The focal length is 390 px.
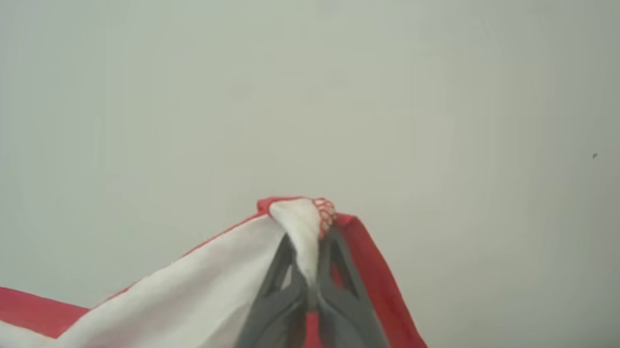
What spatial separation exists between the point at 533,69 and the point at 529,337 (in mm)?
386

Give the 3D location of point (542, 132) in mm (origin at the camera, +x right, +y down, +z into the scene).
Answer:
(299, -54, 496)

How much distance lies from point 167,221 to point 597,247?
2.176ft

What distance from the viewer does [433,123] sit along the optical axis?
0.520m

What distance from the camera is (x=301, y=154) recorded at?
1.934 feet

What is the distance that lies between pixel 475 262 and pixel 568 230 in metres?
0.130

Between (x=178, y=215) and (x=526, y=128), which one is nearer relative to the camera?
(x=526, y=128)

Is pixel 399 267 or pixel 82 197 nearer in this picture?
pixel 399 267

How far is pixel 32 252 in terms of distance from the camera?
2.407ft

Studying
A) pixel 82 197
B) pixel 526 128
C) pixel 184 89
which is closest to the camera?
pixel 526 128

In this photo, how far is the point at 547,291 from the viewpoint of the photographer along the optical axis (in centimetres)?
53.0

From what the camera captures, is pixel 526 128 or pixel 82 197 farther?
pixel 82 197

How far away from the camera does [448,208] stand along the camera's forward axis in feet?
1.797

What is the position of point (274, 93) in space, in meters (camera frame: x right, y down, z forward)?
(-0.050, -0.111, 0.569)

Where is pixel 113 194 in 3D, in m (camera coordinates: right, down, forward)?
(-0.343, 0.037, 0.688)

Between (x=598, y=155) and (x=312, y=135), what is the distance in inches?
14.94

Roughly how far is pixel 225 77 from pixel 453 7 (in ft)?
1.013

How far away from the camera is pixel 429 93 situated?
0.506 metres

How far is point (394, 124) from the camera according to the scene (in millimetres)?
532

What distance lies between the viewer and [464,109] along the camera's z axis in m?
0.503

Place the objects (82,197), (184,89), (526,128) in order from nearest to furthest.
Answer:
(526,128), (184,89), (82,197)

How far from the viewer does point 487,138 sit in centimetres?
51.2

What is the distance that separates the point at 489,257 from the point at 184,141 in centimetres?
49.4
